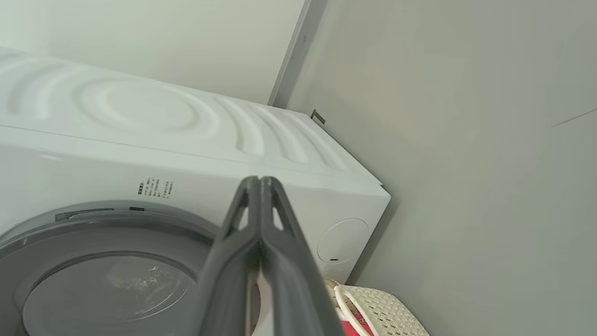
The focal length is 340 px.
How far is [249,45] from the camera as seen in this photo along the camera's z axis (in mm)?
824

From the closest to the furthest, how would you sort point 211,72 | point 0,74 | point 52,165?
point 52,165, point 0,74, point 211,72

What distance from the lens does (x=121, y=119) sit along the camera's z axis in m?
0.421

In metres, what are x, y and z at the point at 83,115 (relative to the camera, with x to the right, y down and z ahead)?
(-0.272, -0.066, 0.390)

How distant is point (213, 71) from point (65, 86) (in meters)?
0.428

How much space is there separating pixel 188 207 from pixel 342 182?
0.238m

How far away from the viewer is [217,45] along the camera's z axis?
78.0cm

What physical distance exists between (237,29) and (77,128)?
0.522 metres

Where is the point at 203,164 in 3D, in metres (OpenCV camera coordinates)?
(-0.122, -0.004, 0.419)

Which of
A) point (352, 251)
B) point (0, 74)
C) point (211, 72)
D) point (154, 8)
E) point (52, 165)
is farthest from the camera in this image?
point (211, 72)

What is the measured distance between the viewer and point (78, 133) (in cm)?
35.7

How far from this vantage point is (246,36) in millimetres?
807

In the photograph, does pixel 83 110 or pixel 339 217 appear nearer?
pixel 83 110

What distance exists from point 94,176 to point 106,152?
30mm

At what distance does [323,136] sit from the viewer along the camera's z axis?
664 mm

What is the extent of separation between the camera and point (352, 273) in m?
0.632

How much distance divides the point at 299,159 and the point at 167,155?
21.1cm

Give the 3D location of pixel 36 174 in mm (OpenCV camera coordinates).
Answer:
(-271, 7, 313)

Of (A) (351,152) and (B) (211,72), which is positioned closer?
(A) (351,152)

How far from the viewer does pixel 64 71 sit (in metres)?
0.481

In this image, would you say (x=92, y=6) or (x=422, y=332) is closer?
(x=422, y=332)

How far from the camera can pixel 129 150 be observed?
0.377 meters

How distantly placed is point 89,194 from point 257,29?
606mm
